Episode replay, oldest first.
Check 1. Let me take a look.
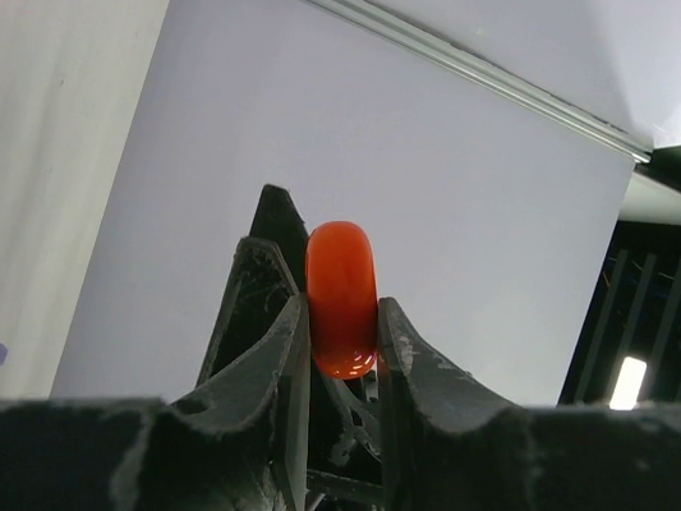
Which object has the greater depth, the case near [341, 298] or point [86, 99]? point [86, 99]
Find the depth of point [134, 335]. 29.1 inches
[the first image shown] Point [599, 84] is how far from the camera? 31.3 inches
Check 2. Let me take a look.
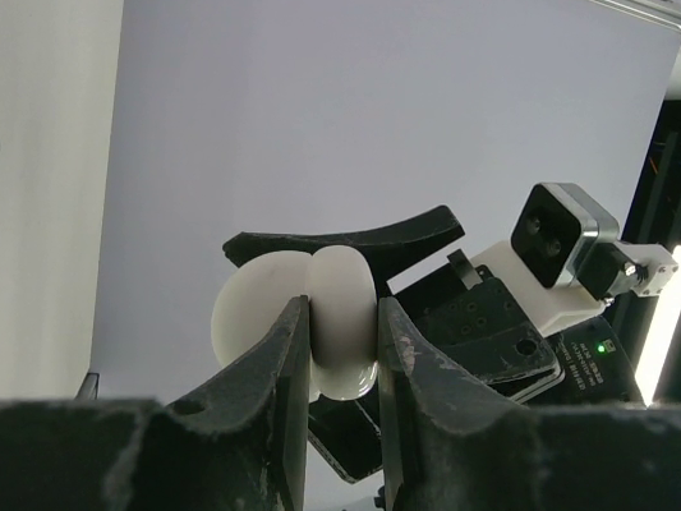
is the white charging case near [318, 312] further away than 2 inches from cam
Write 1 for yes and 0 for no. 1
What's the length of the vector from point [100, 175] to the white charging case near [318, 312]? 21.2 inches
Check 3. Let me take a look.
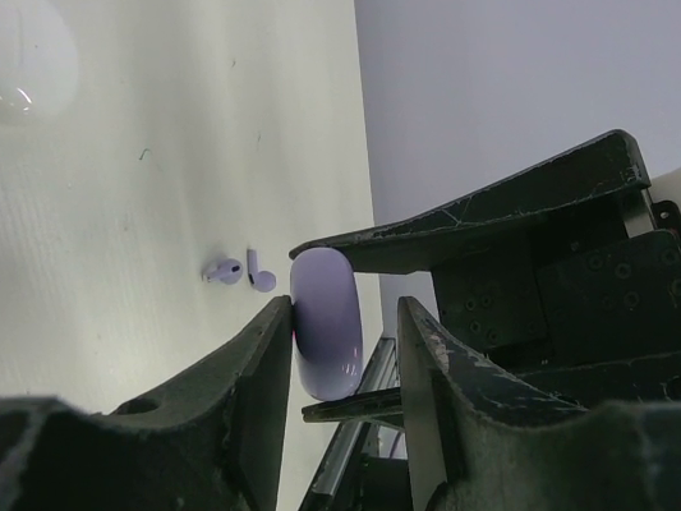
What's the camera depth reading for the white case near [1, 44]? 6.0 inches
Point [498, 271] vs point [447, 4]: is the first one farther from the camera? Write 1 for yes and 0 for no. 0
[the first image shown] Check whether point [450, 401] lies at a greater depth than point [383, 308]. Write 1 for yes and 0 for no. 0
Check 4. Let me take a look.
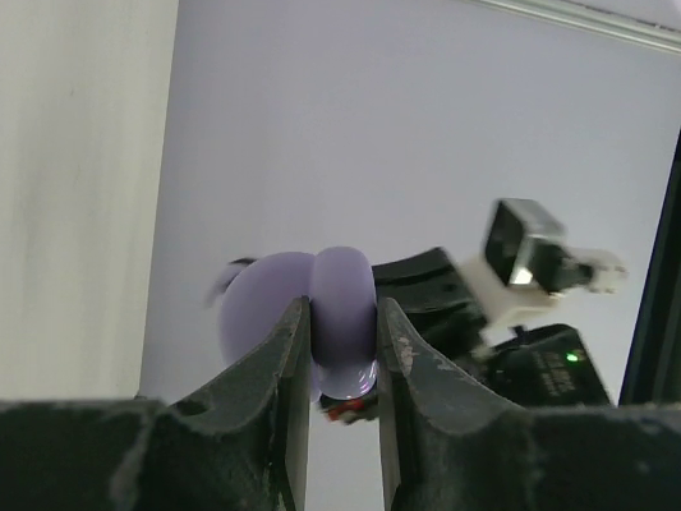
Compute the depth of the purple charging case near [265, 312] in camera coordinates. 6.1 inches
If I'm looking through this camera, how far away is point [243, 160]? 30.5 inches
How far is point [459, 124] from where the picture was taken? 32.9 inches
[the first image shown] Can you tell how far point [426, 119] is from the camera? 33.2 inches
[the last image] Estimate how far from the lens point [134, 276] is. 24.0 inches
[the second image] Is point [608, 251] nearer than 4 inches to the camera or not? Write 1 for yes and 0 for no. 0
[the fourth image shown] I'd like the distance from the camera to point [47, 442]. 1.3 inches
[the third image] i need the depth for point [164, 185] 10.3 inches
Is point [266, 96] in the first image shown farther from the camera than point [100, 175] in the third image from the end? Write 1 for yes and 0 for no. 1
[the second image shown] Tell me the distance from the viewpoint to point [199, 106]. 27.3 inches
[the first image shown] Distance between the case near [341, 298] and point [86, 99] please 11.9 inches
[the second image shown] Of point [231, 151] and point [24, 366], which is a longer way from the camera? point [231, 151]
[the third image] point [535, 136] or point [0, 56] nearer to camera point [0, 56]
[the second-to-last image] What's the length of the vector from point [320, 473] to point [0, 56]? 17.1 inches
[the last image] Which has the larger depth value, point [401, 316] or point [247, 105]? point [247, 105]
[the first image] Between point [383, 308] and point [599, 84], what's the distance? 33.0 inches
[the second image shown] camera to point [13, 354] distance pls 13.9 inches
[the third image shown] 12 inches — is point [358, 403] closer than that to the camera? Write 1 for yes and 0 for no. 1
